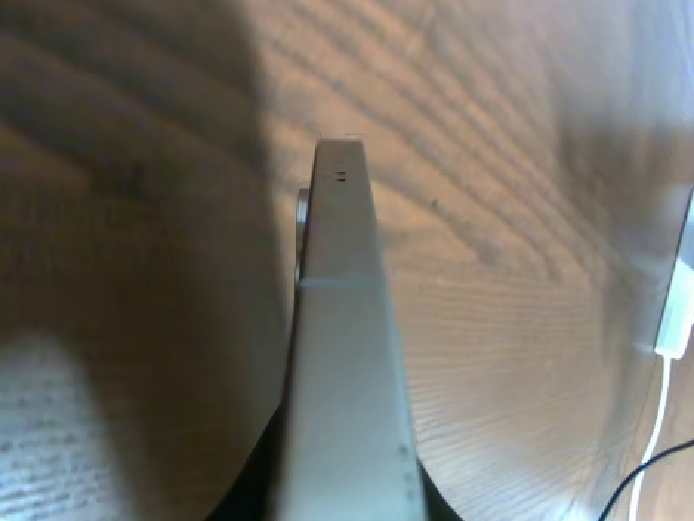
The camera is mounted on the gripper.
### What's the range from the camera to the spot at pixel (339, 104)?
137 mm

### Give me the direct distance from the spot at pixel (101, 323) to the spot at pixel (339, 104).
84 mm

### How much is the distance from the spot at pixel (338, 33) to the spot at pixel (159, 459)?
119 mm

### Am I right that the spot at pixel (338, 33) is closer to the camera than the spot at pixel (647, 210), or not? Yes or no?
yes

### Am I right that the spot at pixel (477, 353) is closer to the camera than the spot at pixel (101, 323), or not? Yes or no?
no

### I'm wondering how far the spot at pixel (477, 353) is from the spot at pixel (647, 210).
302 mm

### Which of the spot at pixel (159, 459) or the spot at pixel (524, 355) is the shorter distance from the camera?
the spot at pixel (159, 459)

